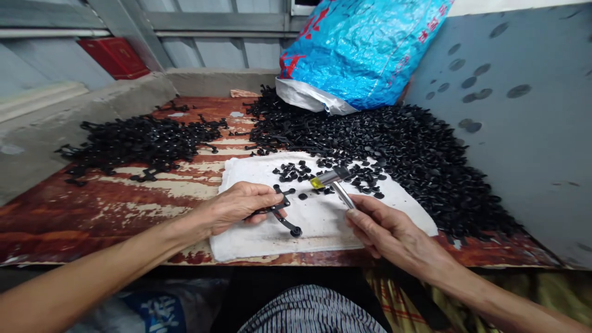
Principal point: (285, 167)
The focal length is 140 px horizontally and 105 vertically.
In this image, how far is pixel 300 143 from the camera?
380mm

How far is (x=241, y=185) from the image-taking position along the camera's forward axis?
0.638 feet

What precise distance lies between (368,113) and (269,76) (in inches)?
19.63

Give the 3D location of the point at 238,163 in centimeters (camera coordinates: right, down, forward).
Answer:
(-10.9, -1.2, 33.3)

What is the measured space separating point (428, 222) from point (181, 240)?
35.1 cm

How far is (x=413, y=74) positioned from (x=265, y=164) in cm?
58.9

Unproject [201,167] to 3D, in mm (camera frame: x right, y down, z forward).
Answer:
(-202, 0, 346)

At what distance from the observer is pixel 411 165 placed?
309 millimetres

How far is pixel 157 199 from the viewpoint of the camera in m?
0.284

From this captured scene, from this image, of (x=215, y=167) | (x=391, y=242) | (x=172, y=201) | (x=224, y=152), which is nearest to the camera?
(x=391, y=242)

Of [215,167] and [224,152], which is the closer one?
[215,167]

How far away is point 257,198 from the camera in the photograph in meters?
0.183

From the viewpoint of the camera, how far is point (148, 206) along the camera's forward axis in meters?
0.273

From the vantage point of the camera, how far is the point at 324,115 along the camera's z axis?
17.57 inches

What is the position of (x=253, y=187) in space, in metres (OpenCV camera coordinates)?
(-0.047, 0.037, 0.205)

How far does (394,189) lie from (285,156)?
0.235 m

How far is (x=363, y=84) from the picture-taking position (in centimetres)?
38.5

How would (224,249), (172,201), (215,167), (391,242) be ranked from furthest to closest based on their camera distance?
(215,167), (172,201), (224,249), (391,242)

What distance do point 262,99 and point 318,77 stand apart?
0.941ft

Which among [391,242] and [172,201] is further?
[172,201]

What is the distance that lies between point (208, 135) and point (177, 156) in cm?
10.9

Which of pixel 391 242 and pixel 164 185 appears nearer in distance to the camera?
pixel 391 242

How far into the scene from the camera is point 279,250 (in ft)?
0.694
